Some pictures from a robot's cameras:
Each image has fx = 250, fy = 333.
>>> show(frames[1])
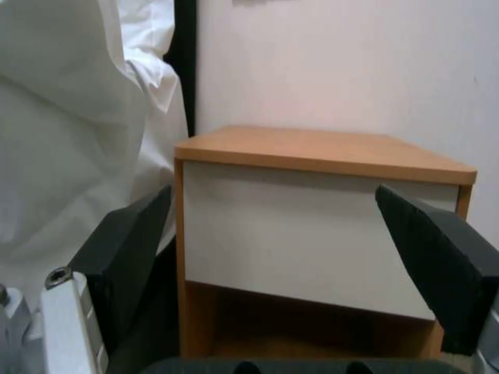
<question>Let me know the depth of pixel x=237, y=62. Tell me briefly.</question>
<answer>Approximately 25.6 inches.</answer>
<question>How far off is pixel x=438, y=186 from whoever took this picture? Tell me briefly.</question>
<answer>Around 12.4 inches.</answer>
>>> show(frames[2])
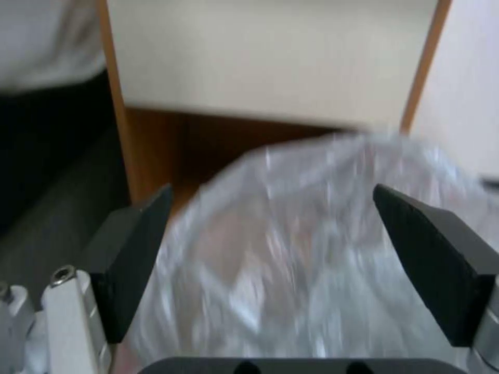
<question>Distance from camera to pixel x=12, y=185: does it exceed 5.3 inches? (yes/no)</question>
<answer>Yes.</answer>
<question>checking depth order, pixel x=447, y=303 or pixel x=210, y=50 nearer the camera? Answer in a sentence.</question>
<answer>That's pixel x=447, y=303.</answer>
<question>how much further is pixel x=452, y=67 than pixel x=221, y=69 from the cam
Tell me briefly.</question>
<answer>About 12.1 inches.</answer>
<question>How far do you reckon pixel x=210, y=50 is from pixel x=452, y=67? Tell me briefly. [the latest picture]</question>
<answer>Around 24.8 inches.</answer>
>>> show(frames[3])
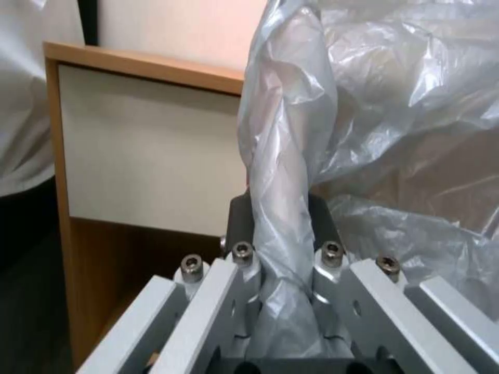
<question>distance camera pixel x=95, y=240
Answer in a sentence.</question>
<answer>That's 15.5 inches.</answer>
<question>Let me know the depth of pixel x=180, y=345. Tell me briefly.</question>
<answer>Roughly 2.5 inches from the viewpoint.</answer>
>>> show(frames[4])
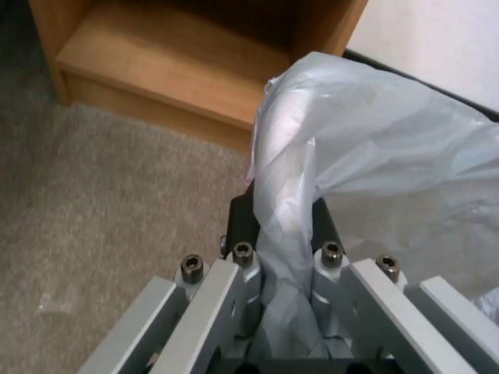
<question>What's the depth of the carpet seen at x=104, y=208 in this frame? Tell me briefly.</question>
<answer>Somewhere near 14.7 inches.</answer>
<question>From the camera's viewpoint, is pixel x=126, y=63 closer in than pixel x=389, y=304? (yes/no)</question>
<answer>No.</answer>
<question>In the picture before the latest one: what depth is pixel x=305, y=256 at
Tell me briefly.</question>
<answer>3.9 inches, roughly.</answer>
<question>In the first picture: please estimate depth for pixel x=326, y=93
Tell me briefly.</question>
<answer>Somewhere near 24.9 inches.</answer>
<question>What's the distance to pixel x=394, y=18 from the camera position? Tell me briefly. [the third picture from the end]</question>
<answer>11.0 inches.</answer>
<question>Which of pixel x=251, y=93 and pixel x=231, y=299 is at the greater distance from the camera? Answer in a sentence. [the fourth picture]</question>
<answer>Pixel x=251, y=93 is further.</answer>
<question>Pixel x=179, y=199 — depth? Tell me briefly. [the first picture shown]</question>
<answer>Close to 14.9 inches.</answer>
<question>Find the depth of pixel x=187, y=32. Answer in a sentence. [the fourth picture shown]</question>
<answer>The depth is 19.3 inches.</answer>
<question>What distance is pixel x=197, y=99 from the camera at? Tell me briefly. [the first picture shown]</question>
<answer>26.9 inches, roughly.</answer>
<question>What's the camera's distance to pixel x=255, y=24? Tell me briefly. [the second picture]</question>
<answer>Around 11.4 inches.</answer>
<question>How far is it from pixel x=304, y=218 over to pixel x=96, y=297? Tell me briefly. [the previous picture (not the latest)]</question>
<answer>Roughly 17.1 inches.</answer>
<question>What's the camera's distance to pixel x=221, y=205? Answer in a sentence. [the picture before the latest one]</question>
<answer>Pixel x=221, y=205 sits about 13.4 inches away.</answer>
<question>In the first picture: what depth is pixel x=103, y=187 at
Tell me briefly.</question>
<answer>9.0 inches, roughly.</answer>
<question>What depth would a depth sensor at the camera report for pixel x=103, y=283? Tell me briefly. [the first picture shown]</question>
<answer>Close to 2.9 inches.</answer>
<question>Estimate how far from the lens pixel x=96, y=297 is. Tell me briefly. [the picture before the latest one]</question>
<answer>Approximately 16.3 inches.</answer>
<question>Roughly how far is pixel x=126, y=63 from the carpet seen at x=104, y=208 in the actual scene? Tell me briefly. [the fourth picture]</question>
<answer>About 7.1 inches, straight-line.</answer>
